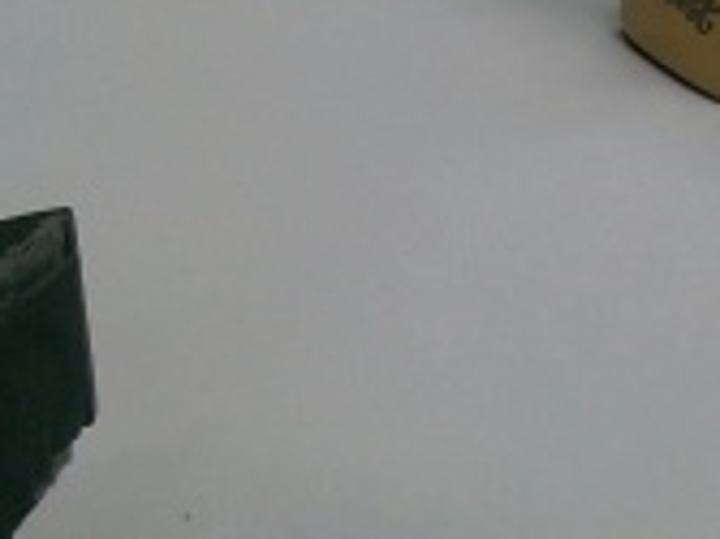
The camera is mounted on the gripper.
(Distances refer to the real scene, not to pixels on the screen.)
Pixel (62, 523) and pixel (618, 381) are 0.131 meters apart.
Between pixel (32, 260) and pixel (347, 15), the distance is 0.295 meters.
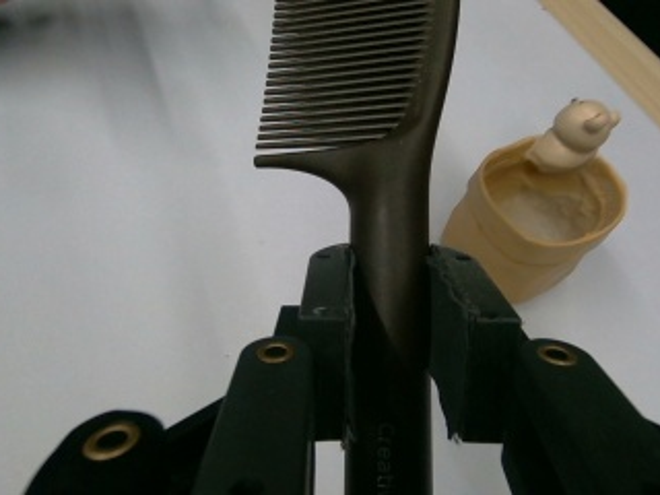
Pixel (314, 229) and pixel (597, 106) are 0.169 meters apart.
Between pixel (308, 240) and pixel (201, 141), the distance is 0.110 meters.
